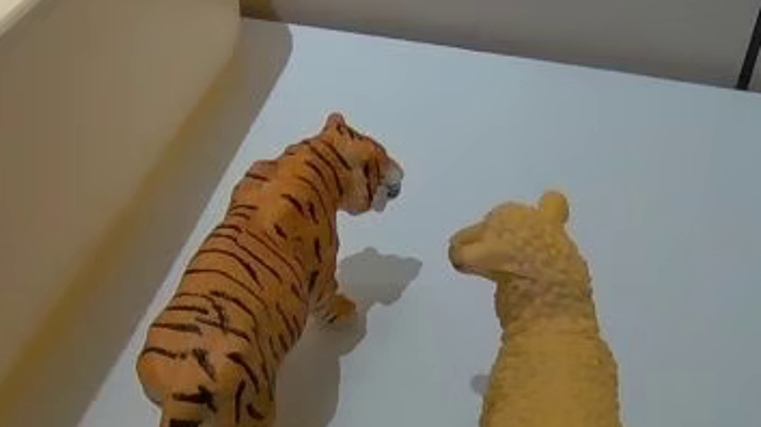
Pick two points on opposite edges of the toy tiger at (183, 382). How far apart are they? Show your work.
Physical size ≈ 2.7 cm
Edges: (136, 363), (271, 420)
Apparent size = √((271 - 136)² + (420 - 363)²) = 147 px
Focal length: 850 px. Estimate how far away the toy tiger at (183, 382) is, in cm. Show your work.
Depth = focal length × physical size / apparent size = 850 × 2.7 / 147 = 15.6 cm
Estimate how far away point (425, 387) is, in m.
0.213
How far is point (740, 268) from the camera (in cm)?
25.6
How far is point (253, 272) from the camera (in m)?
0.163
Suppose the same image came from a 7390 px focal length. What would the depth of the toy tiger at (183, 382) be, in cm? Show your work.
Depth = focal length × physical size / apparent size = 7390 × 2.7 / 147 = 135.7 cm
